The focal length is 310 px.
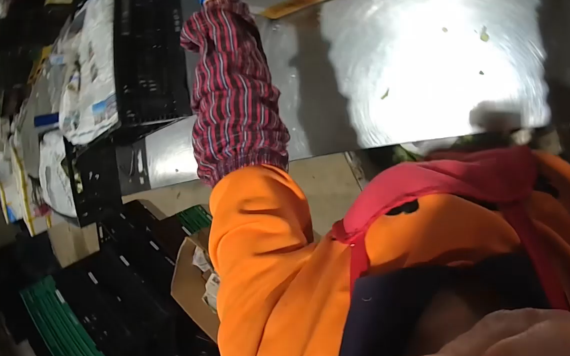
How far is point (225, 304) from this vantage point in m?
0.239

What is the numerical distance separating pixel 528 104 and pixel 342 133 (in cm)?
37.9

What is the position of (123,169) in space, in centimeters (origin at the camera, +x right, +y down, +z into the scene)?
(-64.7, -3.9, 109.4)

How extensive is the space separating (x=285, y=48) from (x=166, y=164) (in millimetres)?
559

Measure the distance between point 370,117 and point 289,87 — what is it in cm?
19.2

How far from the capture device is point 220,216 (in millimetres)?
277

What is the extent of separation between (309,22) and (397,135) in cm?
30.6

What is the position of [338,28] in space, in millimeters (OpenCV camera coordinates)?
(94, -302, 561)

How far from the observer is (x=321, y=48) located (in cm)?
59.6

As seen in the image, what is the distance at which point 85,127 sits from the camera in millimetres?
749

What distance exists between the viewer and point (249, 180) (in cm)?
29.0

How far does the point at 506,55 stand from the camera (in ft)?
1.302

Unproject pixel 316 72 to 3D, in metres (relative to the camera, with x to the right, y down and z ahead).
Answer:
(0.059, -0.220, 0.614)

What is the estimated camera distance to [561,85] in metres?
0.365

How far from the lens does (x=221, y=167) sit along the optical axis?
0.316 m

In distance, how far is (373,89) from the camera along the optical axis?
552mm
